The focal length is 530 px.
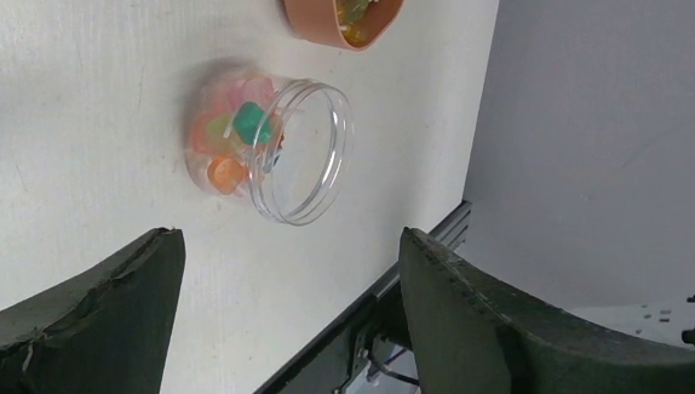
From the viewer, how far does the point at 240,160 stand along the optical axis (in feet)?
0.91

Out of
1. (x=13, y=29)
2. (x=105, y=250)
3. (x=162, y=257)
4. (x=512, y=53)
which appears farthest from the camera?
(x=512, y=53)

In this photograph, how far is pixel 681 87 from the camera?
2.380 feet

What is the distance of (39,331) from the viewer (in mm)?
72

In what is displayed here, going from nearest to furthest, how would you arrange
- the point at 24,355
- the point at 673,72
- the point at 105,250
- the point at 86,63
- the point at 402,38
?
the point at 24,355, the point at 86,63, the point at 105,250, the point at 402,38, the point at 673,72

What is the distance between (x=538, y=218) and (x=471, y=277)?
82.5 cm

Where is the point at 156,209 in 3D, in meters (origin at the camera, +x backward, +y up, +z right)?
(-0.285, -0.007, -0.107)

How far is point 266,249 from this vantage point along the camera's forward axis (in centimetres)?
39.9

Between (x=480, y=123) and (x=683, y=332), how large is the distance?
0.47 m

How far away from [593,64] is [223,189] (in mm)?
648

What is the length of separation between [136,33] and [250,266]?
196 millimetres

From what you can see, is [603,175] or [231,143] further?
[603,175]

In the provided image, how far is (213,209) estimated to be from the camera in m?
0.33

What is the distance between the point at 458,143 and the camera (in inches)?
29.35

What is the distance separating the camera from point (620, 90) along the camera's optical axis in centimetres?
75.9

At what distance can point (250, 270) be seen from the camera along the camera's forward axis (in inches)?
15.23

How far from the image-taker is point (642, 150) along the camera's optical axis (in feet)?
2.54

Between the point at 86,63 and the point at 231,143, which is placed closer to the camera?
the point at 86,63

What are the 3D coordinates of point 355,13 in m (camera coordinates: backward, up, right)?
(-0.363, 0.127, 0.005)

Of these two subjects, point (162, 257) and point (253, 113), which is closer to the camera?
point (162, 257)

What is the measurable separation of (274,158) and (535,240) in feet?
2.21

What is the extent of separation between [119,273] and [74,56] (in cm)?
15.8

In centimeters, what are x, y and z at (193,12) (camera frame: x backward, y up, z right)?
(-26.7, 9.7, -8.2)
